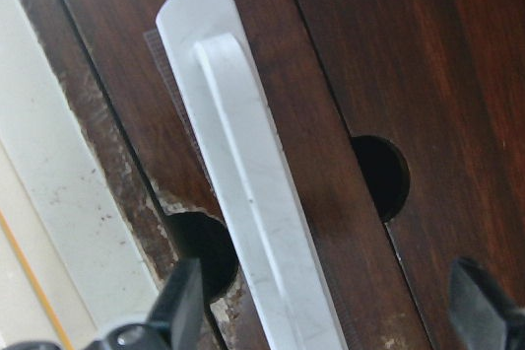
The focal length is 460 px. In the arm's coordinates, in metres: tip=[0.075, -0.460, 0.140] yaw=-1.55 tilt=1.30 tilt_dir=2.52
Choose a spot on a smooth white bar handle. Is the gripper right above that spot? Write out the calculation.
Smooth white bar handle: pixel (198, 22)
Spot straight below the gripper: (323, 263)
Offset right in the picture ≈ -0.088 m
Offset up in the picture ≈ 0.035 m
Picture right, in the arm's axes = (cos(yaw), sin(yaw)) = (cos(-1.55), sin(-1.55)) = (0.021, -1.000)
Picture up, in the arm's axes = (-sin(yaw), cos(yaw)) = (1.000, 0.021)
Move = offset right · picture right + offset up · picture up = -0.088 · (0.021, -1.000) + 0.035 · (1.000, 0.021) = (0.033, 0.089) m
New position = tip + move = (0.075, -0.460) + (0.033, 0.089) = (0.108, -0.371) m
Length of the move = √(0.033² + 0.089²) = 0.095 m
Lined up (within 0.02 m)? 0.095 ≥ 0.02, so no
